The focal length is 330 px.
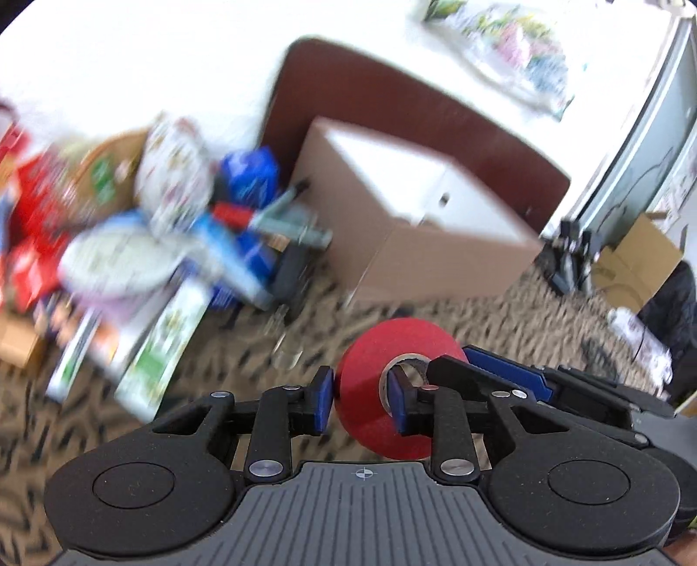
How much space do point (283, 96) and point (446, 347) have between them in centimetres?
42.4

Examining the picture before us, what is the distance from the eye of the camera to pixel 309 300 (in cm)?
34.1

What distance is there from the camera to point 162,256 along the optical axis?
22.2 cm

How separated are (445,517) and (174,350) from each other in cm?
21.3

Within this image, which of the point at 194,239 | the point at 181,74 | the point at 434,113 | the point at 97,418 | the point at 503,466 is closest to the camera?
the point at 503,466

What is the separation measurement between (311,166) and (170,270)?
0.274 m

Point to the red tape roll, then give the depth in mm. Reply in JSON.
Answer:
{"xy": [375, 409], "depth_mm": 134}

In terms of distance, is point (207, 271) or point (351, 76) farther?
point (351, 76)

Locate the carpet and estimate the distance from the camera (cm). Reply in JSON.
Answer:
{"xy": [479, 322], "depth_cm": 43.8}

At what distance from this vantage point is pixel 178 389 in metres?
0.209

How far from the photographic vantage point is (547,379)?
0.175 meters

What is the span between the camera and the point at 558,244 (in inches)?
26.37

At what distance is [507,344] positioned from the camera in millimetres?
426

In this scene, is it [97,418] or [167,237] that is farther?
[167,237]

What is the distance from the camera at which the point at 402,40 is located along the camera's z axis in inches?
15.81

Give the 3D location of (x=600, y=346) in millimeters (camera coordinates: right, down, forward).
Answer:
(520, 111, 559)

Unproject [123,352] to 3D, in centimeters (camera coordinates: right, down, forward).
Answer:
(-17.3, 4.2, 18.9)

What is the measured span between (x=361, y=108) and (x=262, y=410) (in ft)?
1.631

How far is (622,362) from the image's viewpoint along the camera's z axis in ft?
1.850
